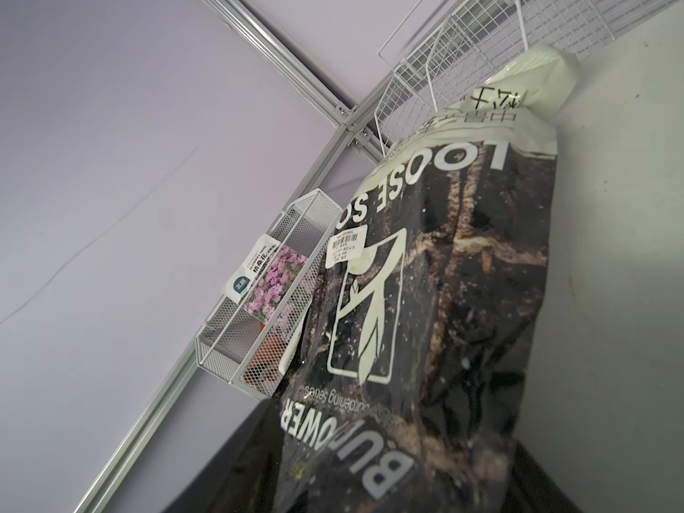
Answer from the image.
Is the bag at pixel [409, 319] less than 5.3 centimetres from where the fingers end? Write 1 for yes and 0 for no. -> 1
